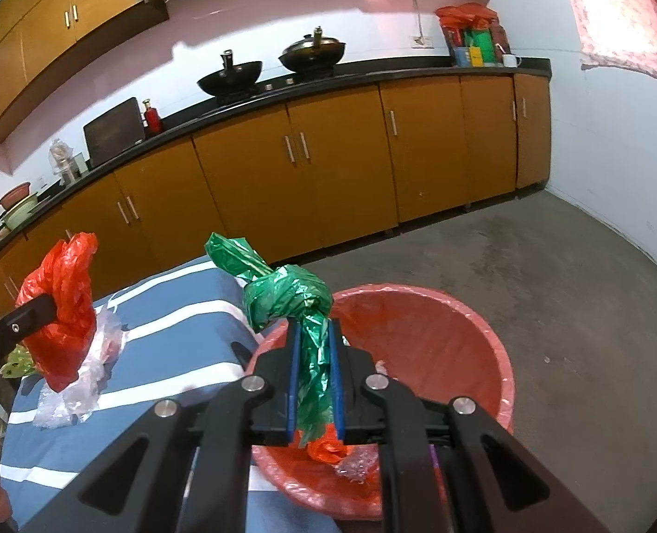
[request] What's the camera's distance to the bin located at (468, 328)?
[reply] 29.3 centimetres.
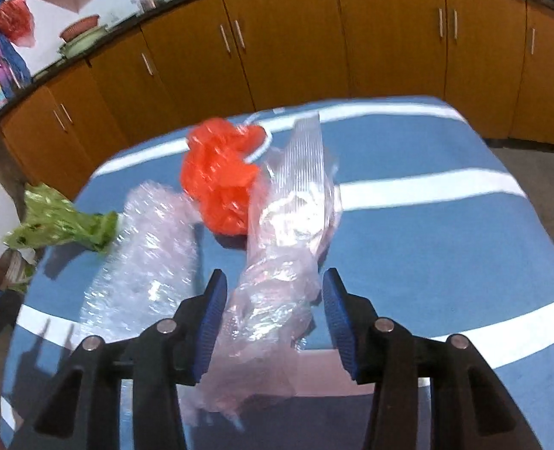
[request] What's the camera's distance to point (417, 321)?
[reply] 12.8 centimetres.
